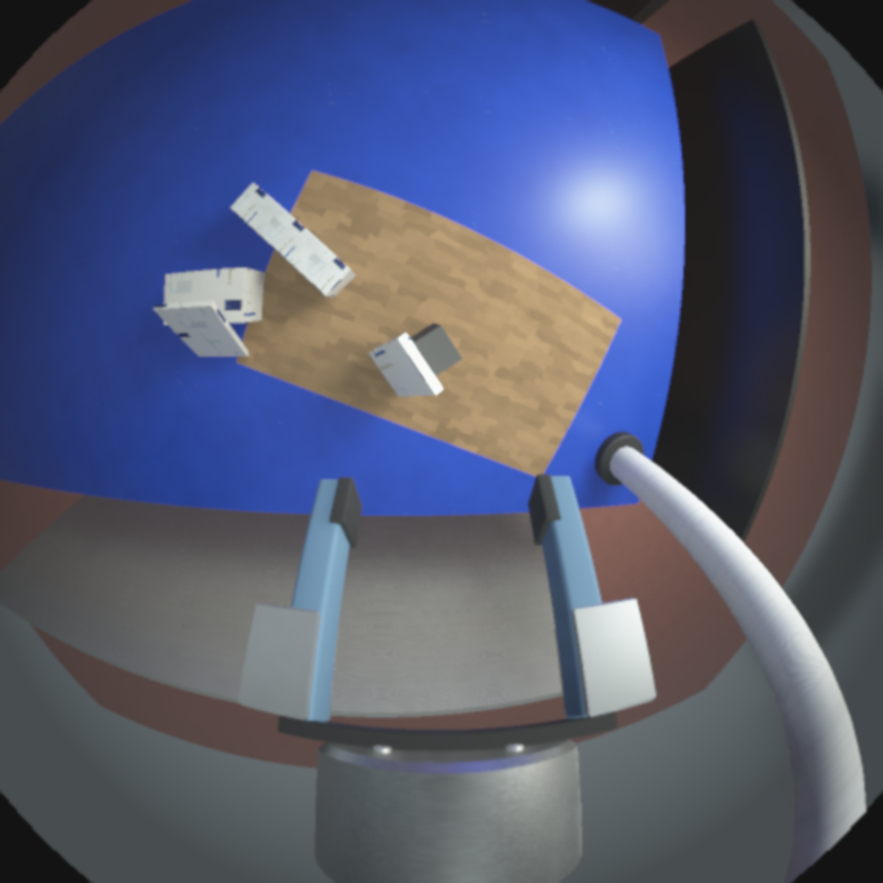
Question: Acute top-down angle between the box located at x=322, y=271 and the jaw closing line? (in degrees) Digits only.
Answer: 47

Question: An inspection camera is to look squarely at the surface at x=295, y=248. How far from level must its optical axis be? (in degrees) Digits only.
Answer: 90

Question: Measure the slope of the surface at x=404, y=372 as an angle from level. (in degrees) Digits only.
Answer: 65

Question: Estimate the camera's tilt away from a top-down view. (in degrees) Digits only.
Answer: 22

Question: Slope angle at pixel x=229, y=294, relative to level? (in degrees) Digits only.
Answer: 0

